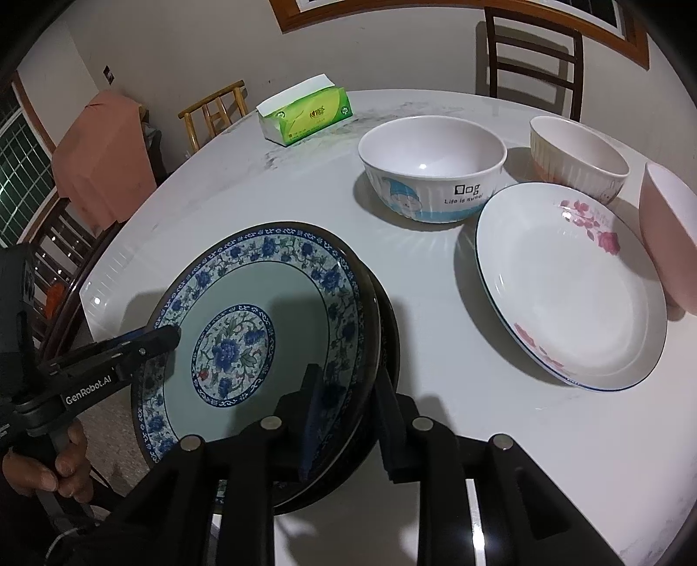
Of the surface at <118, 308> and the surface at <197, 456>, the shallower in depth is the surface at <197, 456>.
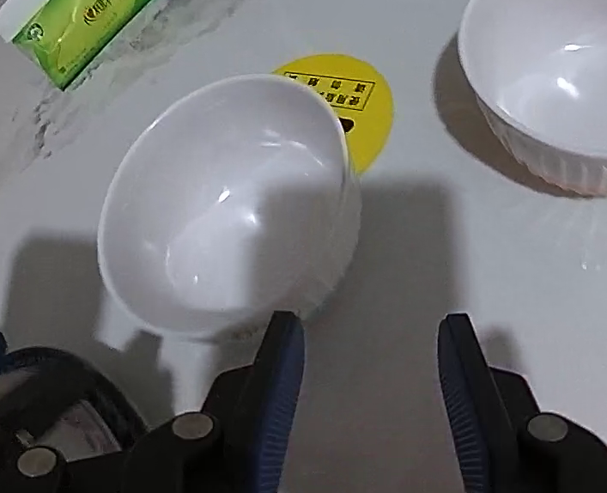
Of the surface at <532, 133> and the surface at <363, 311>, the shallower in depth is the surface at <532, 133>.
